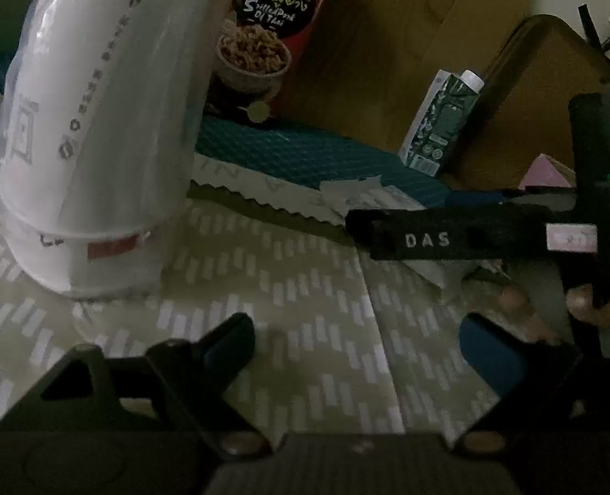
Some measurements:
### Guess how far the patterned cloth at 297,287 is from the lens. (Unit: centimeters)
Somewhere near 19.6 centimeters.

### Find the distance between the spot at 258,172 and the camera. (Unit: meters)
Roughly 0.271 meters.

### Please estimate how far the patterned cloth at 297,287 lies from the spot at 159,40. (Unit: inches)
Close to 5.0 inches.

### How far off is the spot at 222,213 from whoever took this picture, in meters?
Close to 0.219 meters.

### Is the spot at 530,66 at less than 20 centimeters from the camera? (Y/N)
N

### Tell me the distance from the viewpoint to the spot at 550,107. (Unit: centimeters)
About 45.1 centimeters from the camera.

